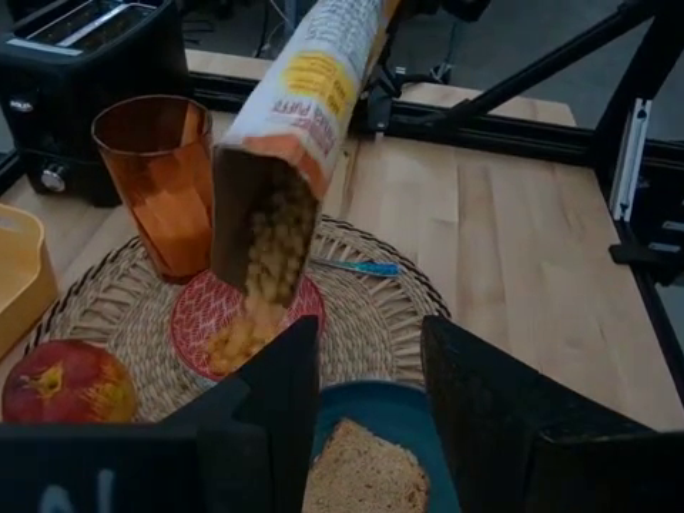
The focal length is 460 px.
The lateral move that lines the hand up with the cup at [151, 130] is 17.1cm to the left.
The forward distance from the fingertips along the approach axis to the cup at [151, 130] is 31.6cm.
